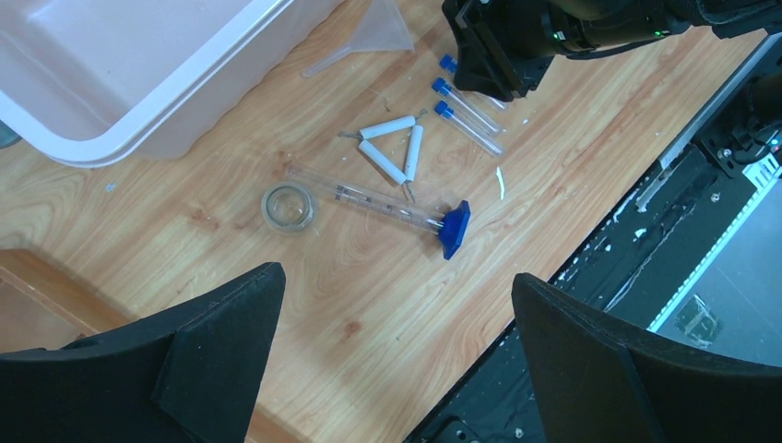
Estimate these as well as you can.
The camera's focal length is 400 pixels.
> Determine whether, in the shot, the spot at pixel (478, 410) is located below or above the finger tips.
below
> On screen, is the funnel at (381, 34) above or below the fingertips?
above
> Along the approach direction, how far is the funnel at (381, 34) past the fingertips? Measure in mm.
about 297 millimeters
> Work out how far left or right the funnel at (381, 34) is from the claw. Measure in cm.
left 2.1 centimeters
